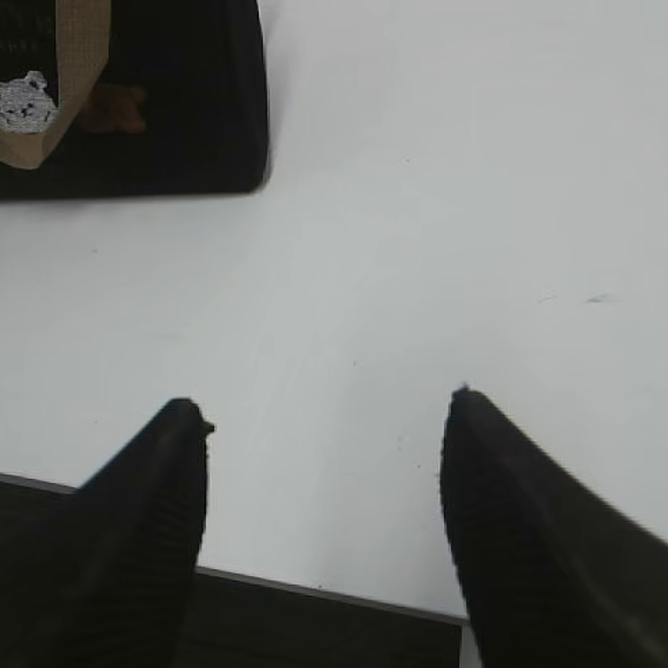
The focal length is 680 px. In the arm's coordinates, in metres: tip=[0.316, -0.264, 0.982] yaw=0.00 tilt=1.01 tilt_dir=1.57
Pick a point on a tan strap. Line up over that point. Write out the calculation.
Tan strap: pixel (27, 139)
Spot straight below the gripper: (326, 641)
Offset right in the picture ~ -0.163 m
Offset up in the picture ~ 0.250 m
Picture right, in the arm's axes = (cos(yaw), sin(yaw)) = (cos(0.00), sin(0.00)) = (1.000, 0.000)
Picture up, in the arm's axes = (-sin(yaw), cos(yaw)) = (0.000, 1.000)
Move = offset right * picture right + offset up * picture up = -0.163 * (1.000, 0.000) + 0.250 * (0.000, 1.000) = (-0.163, 0.250) m
Goal = tip + move = (0.316, -0.264) + (-0.163, 0.250) = (0.153, -0.014) m
Length of the move = sqrt((-0.163)**2 + 0.250**2) = 0.298 m
Lined up to begin with (within 0.02 m)? 0.298 >= 0.02, so no
